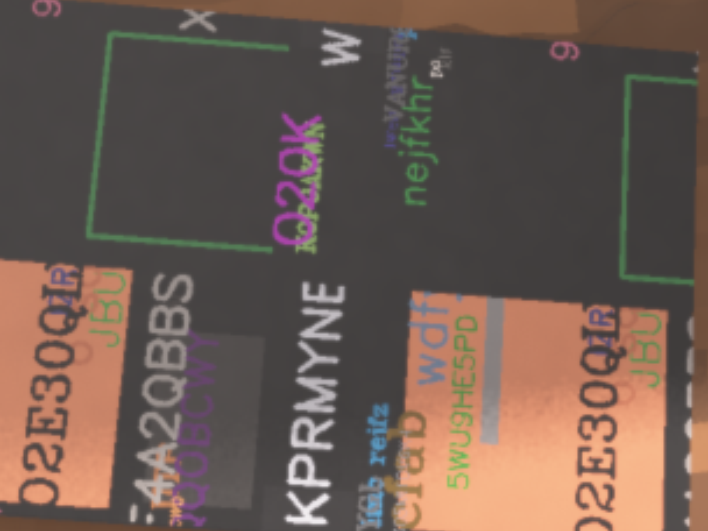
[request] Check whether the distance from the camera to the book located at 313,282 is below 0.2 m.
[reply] no
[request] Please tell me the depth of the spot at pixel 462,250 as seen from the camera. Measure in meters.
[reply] 0.490
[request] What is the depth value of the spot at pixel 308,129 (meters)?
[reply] 0.494
